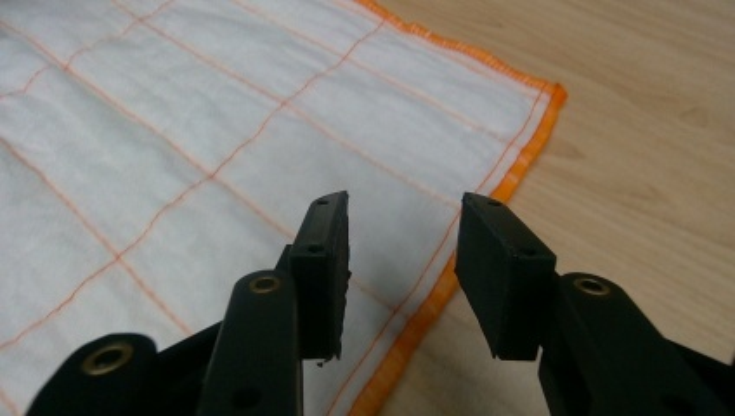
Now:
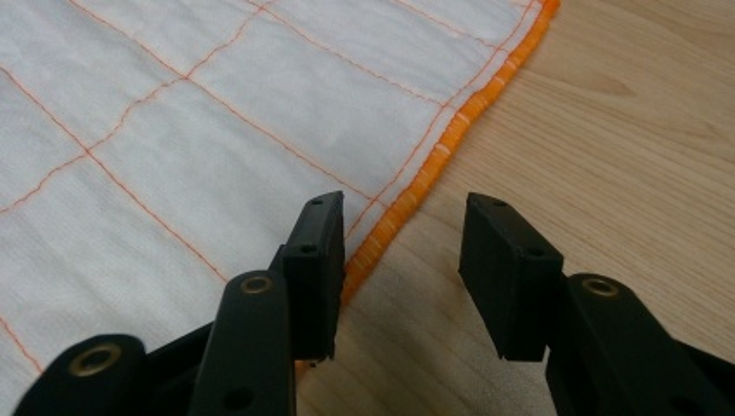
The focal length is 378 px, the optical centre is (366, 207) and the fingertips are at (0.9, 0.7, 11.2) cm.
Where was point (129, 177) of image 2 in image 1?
[158, 286]
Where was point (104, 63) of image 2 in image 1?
[135, 165]
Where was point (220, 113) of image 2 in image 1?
[246, 216]
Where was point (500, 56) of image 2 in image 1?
[512, 151]
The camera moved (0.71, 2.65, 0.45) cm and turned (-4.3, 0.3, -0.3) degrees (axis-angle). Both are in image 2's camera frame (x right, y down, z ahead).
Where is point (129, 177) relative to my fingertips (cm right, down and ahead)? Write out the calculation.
Match in image 1: (158, 286)
Lens distortion: small
With the camera's turn undone = (158, 286) rotated by (4.3, -0.3, 0.3) degrees = (158, 256)
Shift in y = 256 - 177 = 79 px
Pixels from centre = 256 - 207 = 49 px
Depth = (focal length * move down - pixels from centre * move ahead) / shift = (378 * 2.65 - 49 * 0.45) / 79 = (1001.7 - 22.05) / 79 = 979.65 / 79 = 12.4 cm
Right of the camera = (x - centre x) * depth / focal length = (129 - 366) * 12.4 / 378 = -7.8 cm
Down from the camera = (y - centre y) * depth / focal length = (177 - 207) * 12.4 / 378 = -1.0 cm
Offset = (right, down, depth) - fingertips = (-7.8, -1.0, 12.4) - (0.9, 0.7, 11.2) = (-8.7, -1.7, 1.2) cm
Is that point where the fingertips would close? no
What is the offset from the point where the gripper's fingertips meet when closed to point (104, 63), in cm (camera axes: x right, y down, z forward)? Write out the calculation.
Match in image 1: (135, 165)
Lens distortion: small
With the camera's turn undone = (135, 165) rotated by (4.3, -0.3, 0.3) degrees = (130, 135)
Shift in y = 135 - 63 = 72 px
Pixels from centre = 135 - 207 = -72 px
Depth = (focal length * move down - pixels from centre * move ahead) / shift = (378 * 2.65 - (-72) * 0.45) / 72 = (1001.7 - (-32.4)) / 72 = 1034.1 / 72 = 14.4 cm
Right of the camera = (x - centre x) * depth / focal length = (104 - 366) * 14.4 / 378 = -10.0 cm
Down from the camera = (y - centre y) * depth / focal length = (63 - 207) * 14.4 / 378 = -5.5 cm
Offset = (right, down, depth) - fingertips = (-10.0, -5.5, 14.4) - (0.9, 0.7, 11.2) = (-10.9, -6.2, 3.2) cm
Is that point where the fingertips would close? no
